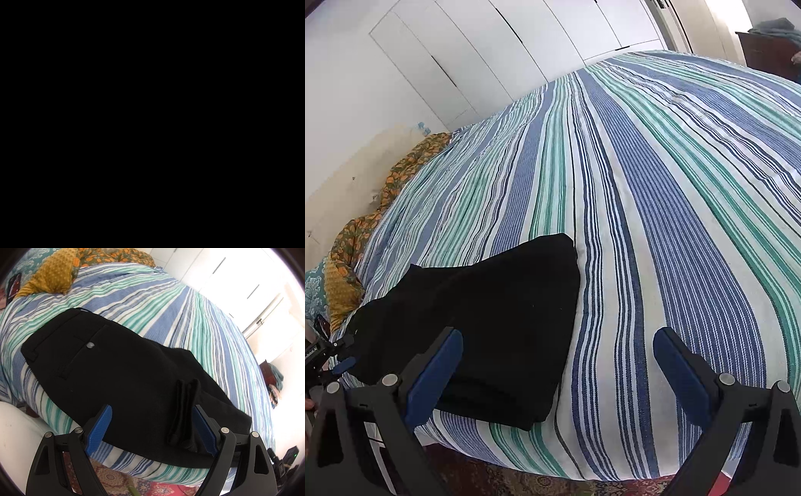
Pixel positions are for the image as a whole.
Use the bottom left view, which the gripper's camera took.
Input: What's the z-distance of the spot at pixel column 139, row 328 from the camera? I need it in cm.
Output: 29.3 cm
Input: quick q: the spot at pixel column 221, row 365 under 100 cm from the cam?
Output: Yes
Input: how far away is the spot at pixel column 139, row 328 from the spot at pixel column 187, row 375
I need it in cm.
Output: 17.2 cm
Input: From the camera, how far is the spot at pixel column 186, row 446? I need it in cm.
Output: 14.3 cm
